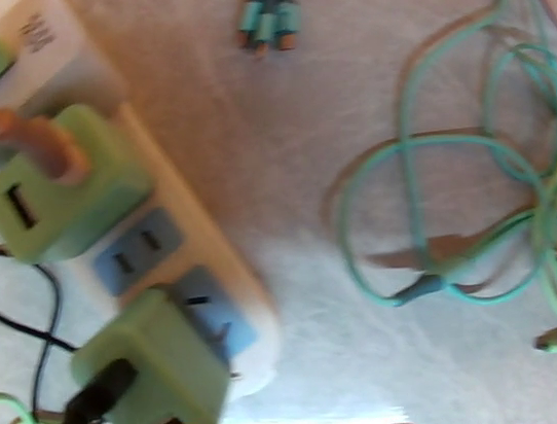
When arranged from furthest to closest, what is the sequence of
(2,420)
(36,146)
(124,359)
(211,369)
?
(2,420) > (211,369) > (124,359) > (36,146)

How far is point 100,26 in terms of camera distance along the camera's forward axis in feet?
0.547

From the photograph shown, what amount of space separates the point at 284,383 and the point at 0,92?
0.155 m

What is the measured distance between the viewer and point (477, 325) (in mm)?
188

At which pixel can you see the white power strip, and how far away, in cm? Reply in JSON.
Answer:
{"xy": [197, 231], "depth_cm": 14.4}

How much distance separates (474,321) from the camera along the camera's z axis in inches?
7.41

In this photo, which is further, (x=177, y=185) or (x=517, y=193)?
(x=517, y=193)

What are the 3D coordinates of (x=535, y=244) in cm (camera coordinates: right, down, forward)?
(12.3, 1.5, 18.0)

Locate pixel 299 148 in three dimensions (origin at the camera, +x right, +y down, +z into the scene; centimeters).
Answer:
(0.9, -2.6, 17.8)

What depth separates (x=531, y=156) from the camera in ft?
0.627

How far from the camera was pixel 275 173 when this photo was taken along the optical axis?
17.7cm

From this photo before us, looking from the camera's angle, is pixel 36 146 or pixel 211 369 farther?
pixel 211 369

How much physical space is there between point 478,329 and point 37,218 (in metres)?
0.191

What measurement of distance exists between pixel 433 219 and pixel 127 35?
0.516ft

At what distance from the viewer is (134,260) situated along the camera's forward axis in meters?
0.142

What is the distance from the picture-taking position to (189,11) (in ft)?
0.562

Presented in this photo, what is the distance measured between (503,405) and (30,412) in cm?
24.2

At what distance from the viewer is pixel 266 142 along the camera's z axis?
0.176 metres
